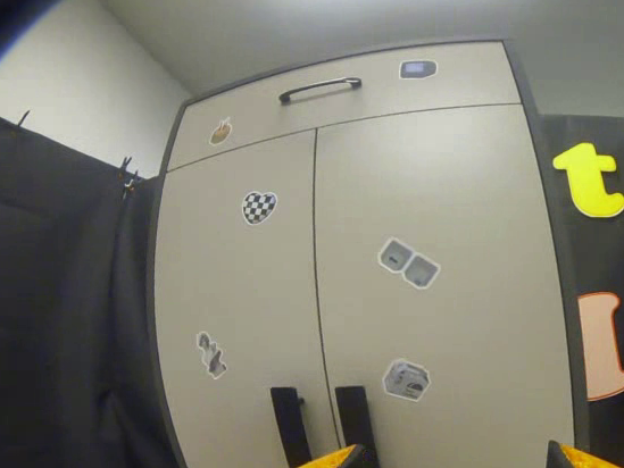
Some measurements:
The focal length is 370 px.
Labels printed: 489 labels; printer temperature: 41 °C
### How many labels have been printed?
489 labels have been printed.

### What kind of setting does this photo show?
Indoors, facing a pale cabinet

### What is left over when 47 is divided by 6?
5

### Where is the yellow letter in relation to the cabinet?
The yellow letter is to the right of the cabinet, on a dark surface.

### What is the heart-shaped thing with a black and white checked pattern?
A sticker

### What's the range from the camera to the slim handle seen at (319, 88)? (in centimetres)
Depth: 48.2 cm.

